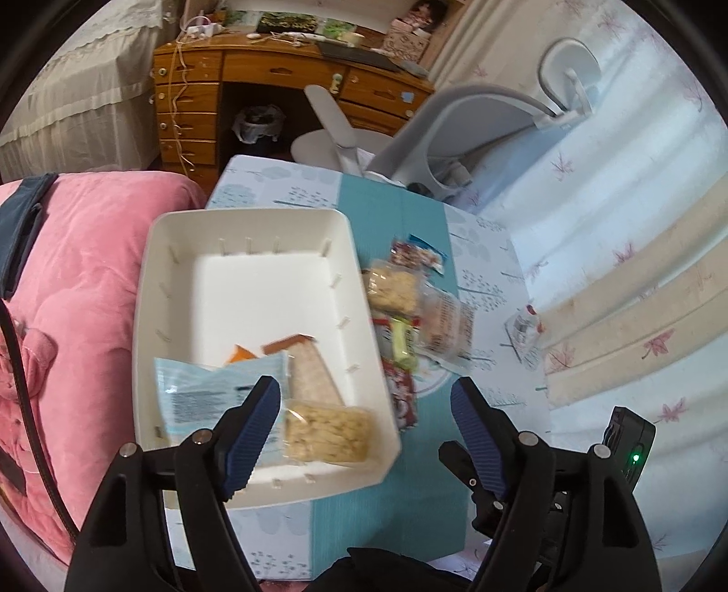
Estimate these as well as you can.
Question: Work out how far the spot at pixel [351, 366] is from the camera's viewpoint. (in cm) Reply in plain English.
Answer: In camera coordinates, the spot at pixel [351, 366] has a depth of 34.0 centimeters.

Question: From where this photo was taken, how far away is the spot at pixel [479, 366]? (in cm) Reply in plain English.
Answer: The spot at pixel [479, 366] has a depth from the camera of 43.2 centimeters.

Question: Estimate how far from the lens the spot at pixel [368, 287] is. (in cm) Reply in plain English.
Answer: In this image, the depth of the spot at pixel [368, 287] is roughly 38.2 centimeters.

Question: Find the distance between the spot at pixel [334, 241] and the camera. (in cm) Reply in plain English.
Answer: In this image, the depth of the spot at pixel [334, 241] is roughly 37.2 centimeters.

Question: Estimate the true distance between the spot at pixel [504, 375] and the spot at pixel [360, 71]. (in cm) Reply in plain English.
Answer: Straight-line distance, the spot at pixel [504, 375] to the spot at pixel [360, 71]: 108.9 centimeters.

